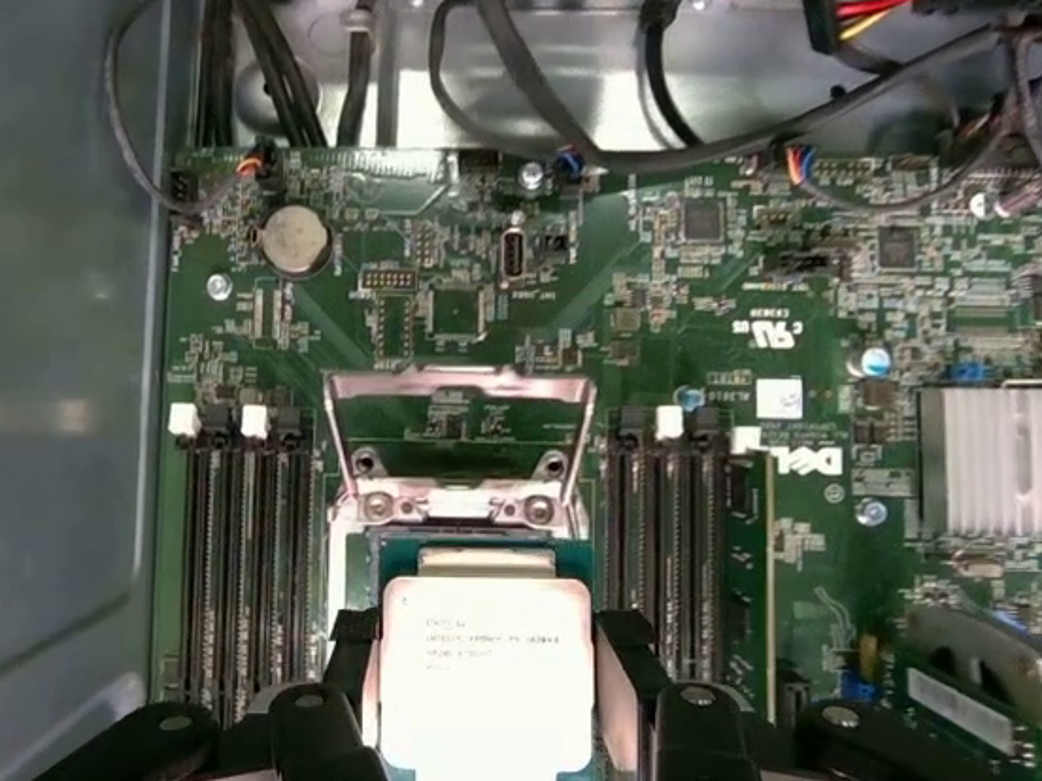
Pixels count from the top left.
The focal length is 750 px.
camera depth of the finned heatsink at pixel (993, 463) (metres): 0.207
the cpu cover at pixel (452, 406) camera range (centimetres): 22.3
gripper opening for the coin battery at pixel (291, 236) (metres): 0.023
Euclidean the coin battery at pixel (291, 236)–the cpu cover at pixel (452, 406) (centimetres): 7.0
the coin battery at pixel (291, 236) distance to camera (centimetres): 22.3
